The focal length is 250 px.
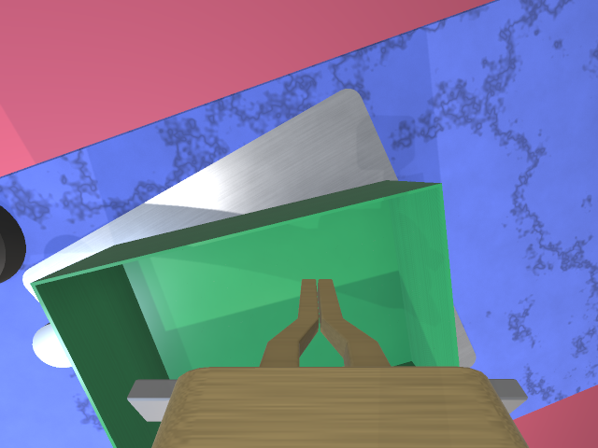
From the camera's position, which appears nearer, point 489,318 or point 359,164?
point 359,164

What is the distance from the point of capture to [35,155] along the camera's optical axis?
0.83m

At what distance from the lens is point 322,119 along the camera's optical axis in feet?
0.77

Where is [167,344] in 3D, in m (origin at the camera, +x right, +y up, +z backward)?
(-0.139, -0.128, -0.261)

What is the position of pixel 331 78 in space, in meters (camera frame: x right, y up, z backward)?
(0.030, 0.136, -0.231)

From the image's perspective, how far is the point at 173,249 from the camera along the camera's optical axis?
0.526ft

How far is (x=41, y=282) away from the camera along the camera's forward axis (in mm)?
156

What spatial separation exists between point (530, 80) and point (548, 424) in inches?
78.99

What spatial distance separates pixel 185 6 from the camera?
79.7 centimetres

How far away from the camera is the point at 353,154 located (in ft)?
0.81

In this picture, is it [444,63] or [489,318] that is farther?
[489,318]

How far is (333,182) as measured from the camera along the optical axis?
249 millimetres

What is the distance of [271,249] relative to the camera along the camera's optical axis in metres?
0.25

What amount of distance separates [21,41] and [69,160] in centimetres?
99.8

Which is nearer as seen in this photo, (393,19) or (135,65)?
(135,65)

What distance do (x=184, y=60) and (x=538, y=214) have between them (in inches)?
39.68

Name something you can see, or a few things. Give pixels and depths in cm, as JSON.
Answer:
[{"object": "bin", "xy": [254, 293], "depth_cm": 26.0}]

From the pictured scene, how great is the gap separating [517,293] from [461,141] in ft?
0.66
